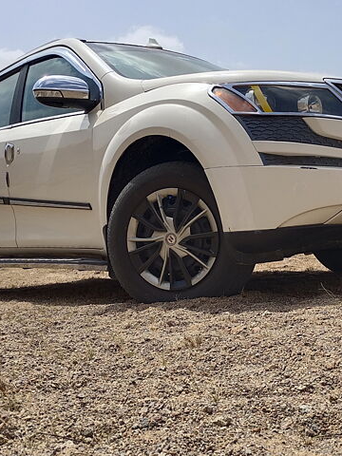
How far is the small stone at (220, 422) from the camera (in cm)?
222.9
